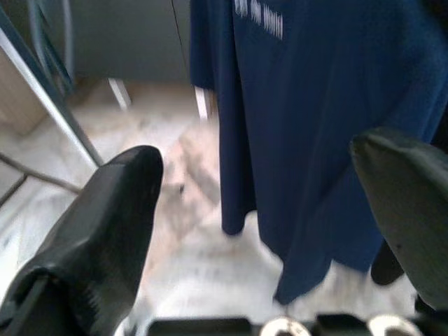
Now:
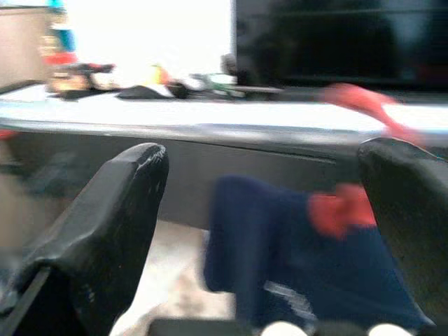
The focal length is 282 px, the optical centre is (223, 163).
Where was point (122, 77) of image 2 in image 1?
out of view
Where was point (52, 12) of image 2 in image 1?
out of view
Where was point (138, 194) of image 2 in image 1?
on the gripper
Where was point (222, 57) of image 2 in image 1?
out of view
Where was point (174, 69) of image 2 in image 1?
out of view
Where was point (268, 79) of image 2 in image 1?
out of view
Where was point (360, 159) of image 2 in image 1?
on the gripper
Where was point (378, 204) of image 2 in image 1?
on the gripper
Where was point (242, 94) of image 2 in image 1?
out of view
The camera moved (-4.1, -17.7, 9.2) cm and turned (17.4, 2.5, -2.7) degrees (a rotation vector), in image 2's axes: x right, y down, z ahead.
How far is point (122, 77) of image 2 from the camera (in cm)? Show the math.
In image 1: out of view, so can't triangulate
Estimated depth ≈ 107.1 cm
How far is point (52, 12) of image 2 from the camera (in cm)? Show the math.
In image 1: out of view, so can't triangulate
Estimated depth ≈ 110.5 cm
